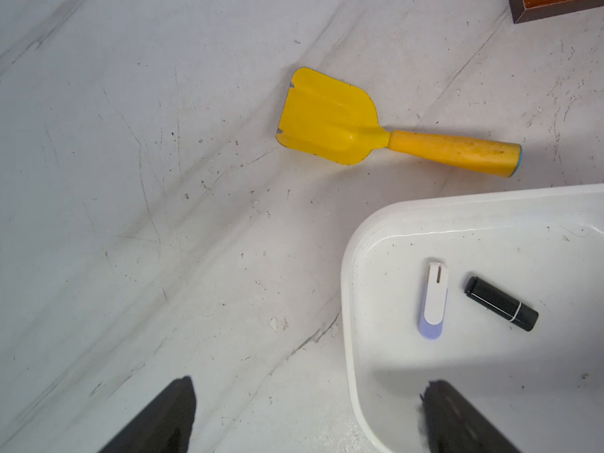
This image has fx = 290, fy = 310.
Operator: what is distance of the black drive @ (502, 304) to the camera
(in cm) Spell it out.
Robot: twenty-three centimetres
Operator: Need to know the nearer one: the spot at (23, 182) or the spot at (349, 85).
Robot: the spot at (349, 85)
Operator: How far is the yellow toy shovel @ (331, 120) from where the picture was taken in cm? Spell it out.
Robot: twenty-six centimetres
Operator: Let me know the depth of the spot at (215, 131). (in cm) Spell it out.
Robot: twenty-nine centimetres
